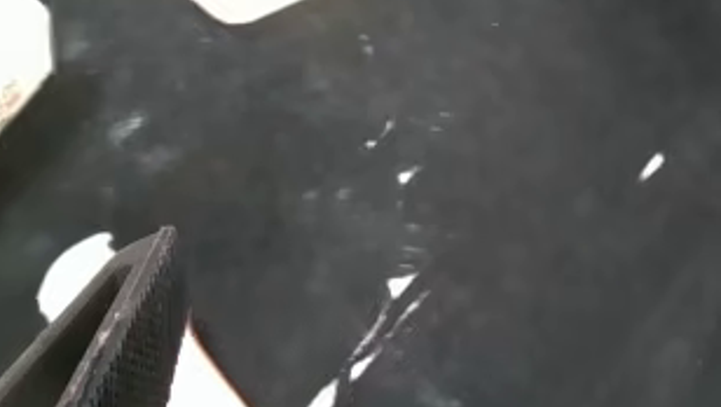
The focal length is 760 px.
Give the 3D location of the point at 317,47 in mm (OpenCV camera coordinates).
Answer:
(-17, -62, 310)

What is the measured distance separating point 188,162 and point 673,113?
0.778 ft

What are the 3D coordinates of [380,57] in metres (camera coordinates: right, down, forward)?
(0.009, -0.060, 0.319)

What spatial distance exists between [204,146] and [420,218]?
0.086 metres

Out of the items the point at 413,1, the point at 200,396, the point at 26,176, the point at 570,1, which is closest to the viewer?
the point at 200,396

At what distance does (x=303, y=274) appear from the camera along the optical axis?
0.273 metres

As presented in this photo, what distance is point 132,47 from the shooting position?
0.282 metres

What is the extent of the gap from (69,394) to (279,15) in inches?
9.56

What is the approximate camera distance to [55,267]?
24.5 centimetres

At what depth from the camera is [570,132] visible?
34.1 cm

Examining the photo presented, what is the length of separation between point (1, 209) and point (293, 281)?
97 millimetres

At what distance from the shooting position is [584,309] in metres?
0.310

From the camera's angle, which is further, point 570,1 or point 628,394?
point 570,1

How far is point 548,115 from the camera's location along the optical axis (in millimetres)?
340

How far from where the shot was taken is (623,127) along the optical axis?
354 millimetres

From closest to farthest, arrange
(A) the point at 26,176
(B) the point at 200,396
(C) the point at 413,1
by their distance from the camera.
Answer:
(B) the point at 200,396, (A) the point at 26,176, (C) the point at 413,1

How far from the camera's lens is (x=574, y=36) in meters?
0.364

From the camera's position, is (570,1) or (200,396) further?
(570,1)

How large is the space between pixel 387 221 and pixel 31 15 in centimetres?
13.7

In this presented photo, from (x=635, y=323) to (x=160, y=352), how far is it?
25.6cm

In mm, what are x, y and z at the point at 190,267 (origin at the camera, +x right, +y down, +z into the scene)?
(-57, 22, 260)

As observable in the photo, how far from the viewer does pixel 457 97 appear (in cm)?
32.6

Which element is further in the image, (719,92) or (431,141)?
(719,92)
